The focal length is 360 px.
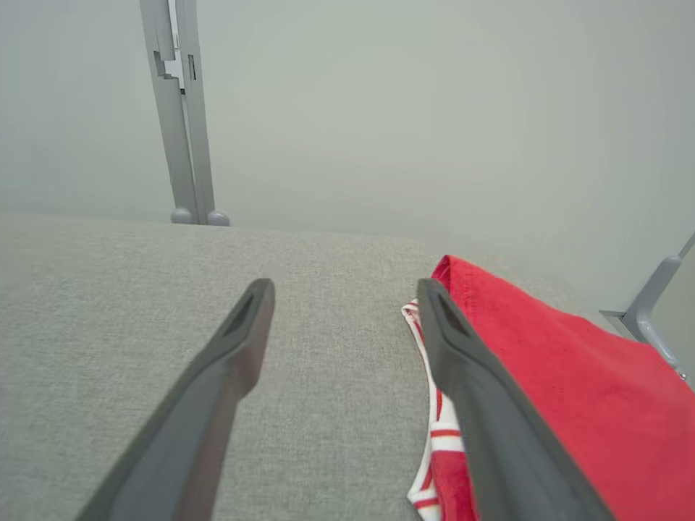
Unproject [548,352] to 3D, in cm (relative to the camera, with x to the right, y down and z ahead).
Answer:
(12.7, 5.8, 23.1)

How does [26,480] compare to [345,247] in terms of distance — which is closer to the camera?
[26,480]

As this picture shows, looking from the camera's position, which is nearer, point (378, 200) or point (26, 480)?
point (26, 480)

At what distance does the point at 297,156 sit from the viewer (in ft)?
2.032

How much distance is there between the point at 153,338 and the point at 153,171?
492 millimetres

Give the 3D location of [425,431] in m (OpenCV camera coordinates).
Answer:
(0.045, 0.100, 0.210)

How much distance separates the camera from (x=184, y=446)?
0.196ft

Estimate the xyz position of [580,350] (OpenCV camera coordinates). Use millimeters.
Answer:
(150, 58, 234)

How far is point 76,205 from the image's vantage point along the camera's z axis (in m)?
0.649

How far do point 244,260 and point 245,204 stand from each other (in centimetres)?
36.7

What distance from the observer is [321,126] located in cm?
59.2

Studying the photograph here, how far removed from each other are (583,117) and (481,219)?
0.755 feet

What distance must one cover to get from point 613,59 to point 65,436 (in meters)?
0.781

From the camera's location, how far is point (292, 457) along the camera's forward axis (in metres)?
0.186

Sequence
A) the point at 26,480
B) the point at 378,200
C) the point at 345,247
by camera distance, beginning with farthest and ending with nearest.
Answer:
the point at 378,200 > the point at 345,247 > the point at 26,480

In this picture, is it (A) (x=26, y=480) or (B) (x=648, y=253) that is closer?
(A) (x=26, y=480)

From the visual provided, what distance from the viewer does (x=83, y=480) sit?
16.1cm

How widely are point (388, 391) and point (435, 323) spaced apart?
0.504 ft

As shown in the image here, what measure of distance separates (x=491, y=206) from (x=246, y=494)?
25.33 inches

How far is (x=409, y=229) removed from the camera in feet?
2.315

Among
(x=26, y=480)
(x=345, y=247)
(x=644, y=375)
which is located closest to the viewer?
(x=26, y=480)

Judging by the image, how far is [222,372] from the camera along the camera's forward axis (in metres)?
0.075

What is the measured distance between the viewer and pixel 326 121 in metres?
0.589
